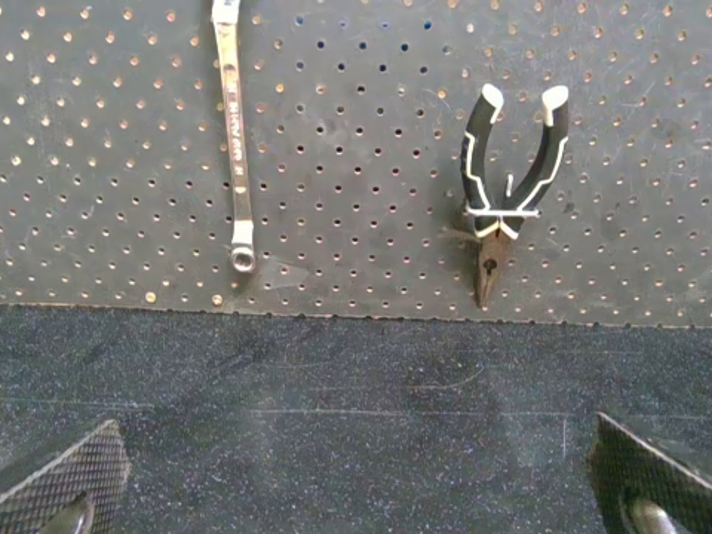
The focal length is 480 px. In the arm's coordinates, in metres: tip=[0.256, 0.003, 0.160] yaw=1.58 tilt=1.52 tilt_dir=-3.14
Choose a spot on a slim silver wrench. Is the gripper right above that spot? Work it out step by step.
Slim silver wrench: at (224, 42)
Where the gripper would land: below the image
Offset right in the image ≈ -0.088 m
Offset up in the image ≈ 0.236 m
Image right, in the arm's axes = (cos(yaw), sin(yaw)) = (cos(1.58), sin(1.58)) = (-0.009, 1.000)
Image up, in the arm's axes = (-sin(yaw), cos(yaw)) = (-1.000, -0.009)
Move = offset right · image right + offset up · image up = -0.088 · (-0.009, 1.000) + 0.236 · (-1.000, -0.009) = (-0.235, -0.090) m
New position = tip + move = (0.256, 0.003) + (-0.235, -0.090) = (0.021, -0.087) m
Length of the move = √((-0.235)² + (-0.090)²) = 0.252 m
Lined up (within 0.02 m)? 0.252 ≥ 0.02, so no
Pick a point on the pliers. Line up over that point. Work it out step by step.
Pliers: at (500, 217)
Where the gripper would land: below the image
Offset right in the image ≈ 0.087 m
Offset up in the image ≈ 0.221 m
Image right, in the arm's axes = (cos(yaw), sin(yaw)) = (cos(1.58), sin(1.58)) = (-0.009, 1.000)
Image up, in the arm's axes = (-sin(yaw), cos(yaw)) = (-1.000, -0.009)
Move = offset right · image right + offset up · image up = 0.087 · (-0.009, 1.000) + 0.221 · (-1.000, -0.009) = (-0.222, 0.085) m
New position = tip + move = (0.256, 0.003) + (-0.222, 0.085) = (0.034, 0.088) m
Length of the move = √((-0.222)² + 0.085²) = 0.238 m
Lined up before the move (within 0.02 m)? 0.238 ≥ 0.02, so no
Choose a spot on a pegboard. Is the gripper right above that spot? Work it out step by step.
Pegboard: at (55, 200)
Where the gripper would land: below the image
Offset right in the image ≈ -0.219 m
Offset up in the image ≈ 0.240 m
Image right, in the arm's axes = (cos(yaw), sin(yaw)) = (cos(1.58), sin(1.58)) = (-0.009, 1.000)
Image up, in the arm's axes = (-sin(yaw), cos(yaw)) = (-1.000, -0.009)
Move = offset right · image right + offset up · image up = -0.219 · (-0.009, 1.000) + 0.240 · (-1.000, -0.009) = (-0.238, -0.221) m
New position = tip + move = (0.256, 0.003) + (-0.238, -0.221) = (0.018, -0.218) m
Length of the move = √((-0.238)² + (-0.221)²) = 0.325 m
Lined up (within 0.02 m)? 0.325 ≥ 0.02, so no
